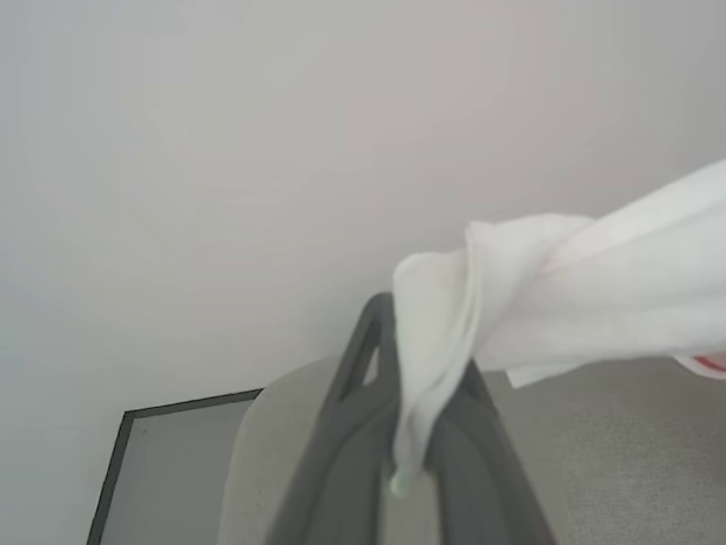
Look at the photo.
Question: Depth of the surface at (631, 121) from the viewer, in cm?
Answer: The depth is 50.9cm.

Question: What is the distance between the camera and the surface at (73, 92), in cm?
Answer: Maybe 47.2cm.

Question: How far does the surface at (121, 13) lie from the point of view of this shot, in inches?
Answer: Depth: 17.1in.

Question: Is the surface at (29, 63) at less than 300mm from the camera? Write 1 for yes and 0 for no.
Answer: 0

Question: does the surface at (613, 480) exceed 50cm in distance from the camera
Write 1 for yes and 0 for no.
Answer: 0

